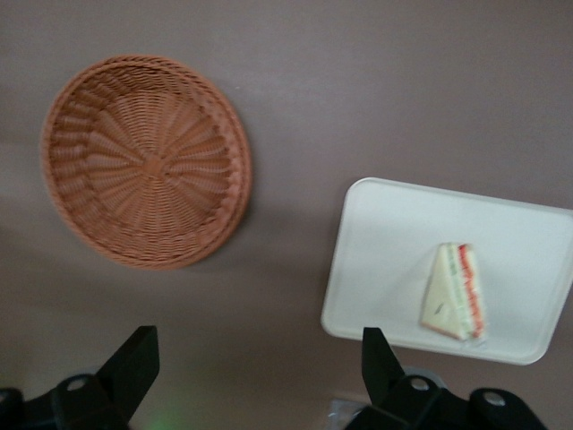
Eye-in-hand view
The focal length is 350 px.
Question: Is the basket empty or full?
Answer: It's empty.

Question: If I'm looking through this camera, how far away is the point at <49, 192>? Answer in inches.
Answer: Approx. 19.1 in.

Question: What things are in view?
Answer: A woven basket, a white tray, a sandwich-like wedge, black gripper fingers and a bit of something clear at the bottom edge.

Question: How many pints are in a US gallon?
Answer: Eight pints

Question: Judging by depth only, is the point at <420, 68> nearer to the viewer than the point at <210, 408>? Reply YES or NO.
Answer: YES.

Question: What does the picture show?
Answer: A robot gripper's view looking down on a greyish-brown surface with a round woven basket and a white tray holding a wedge that looks like a sandwich.

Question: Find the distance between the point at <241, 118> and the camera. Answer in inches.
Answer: Approx. 20.0 in.

